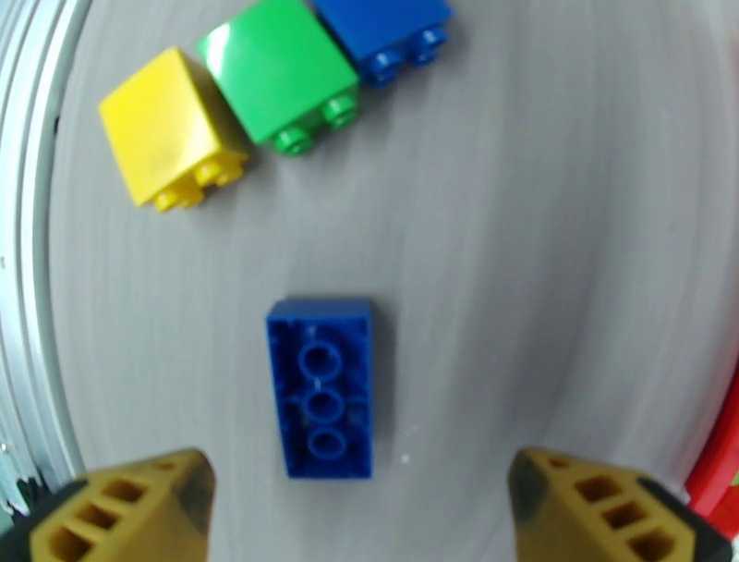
If a level laser beam moves downward across the image from its top, which of the blue lego seen at (319, 338) or the yellow lego seen at (175, 135) does it cross first? The yellow lego
If something struck the yellow lego seen at (175, 135) on its right as seen in the photo, would the yellow lego seen at (175, 135) move toward the middle or the edge of the frame? The edge
If a vertical line is drawn on the image halfway between the blue lego seen at (319, 338) and the yellow lego seen at (175, 135), is the yellow lego seen at (175, 135) to its right or left? Left
